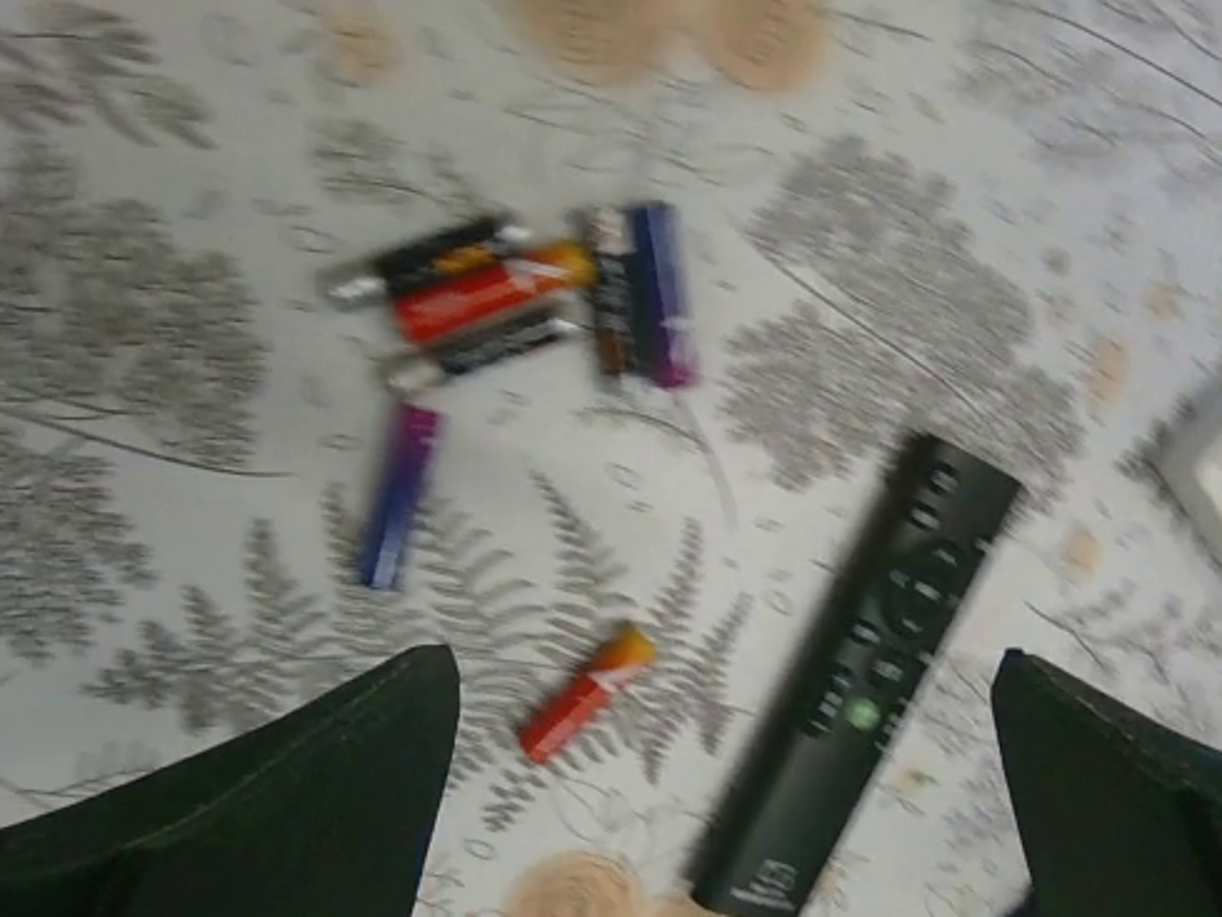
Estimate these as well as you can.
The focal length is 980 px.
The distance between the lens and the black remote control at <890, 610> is 27 centimetres.
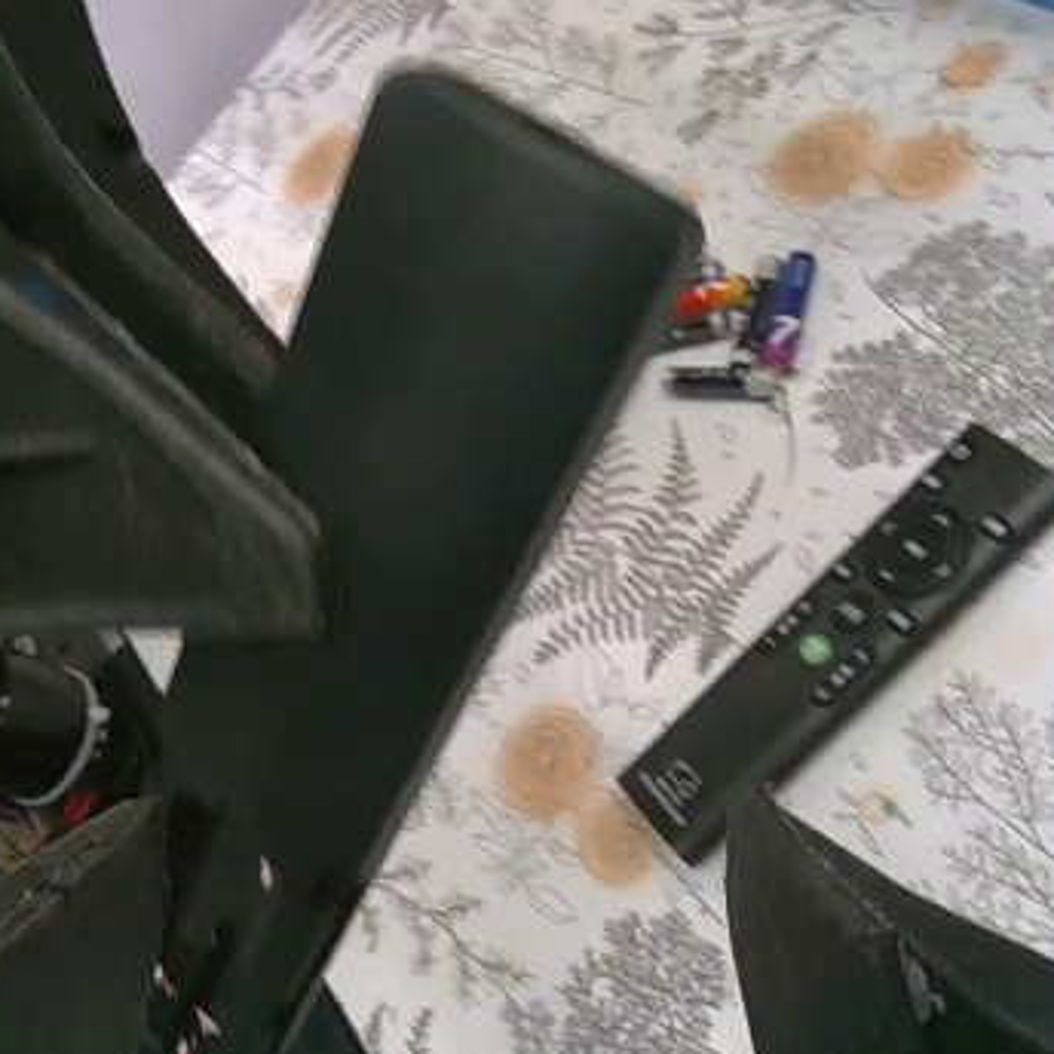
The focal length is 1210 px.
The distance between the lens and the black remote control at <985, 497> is 34 centimetres.
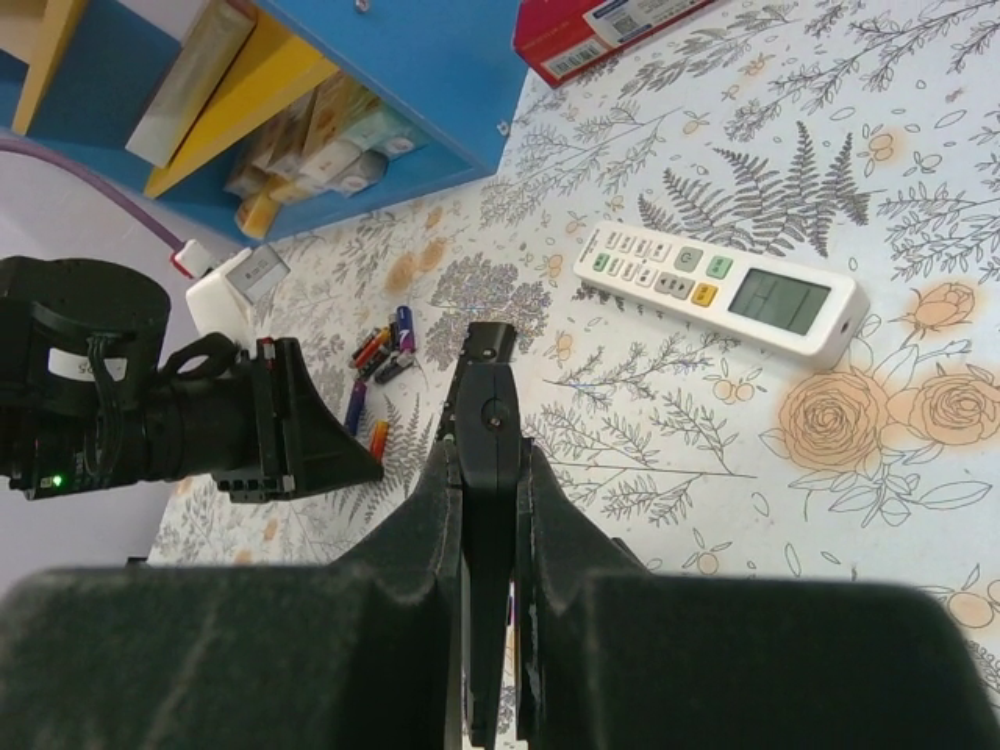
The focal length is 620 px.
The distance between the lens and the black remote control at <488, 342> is 38 centimetres.
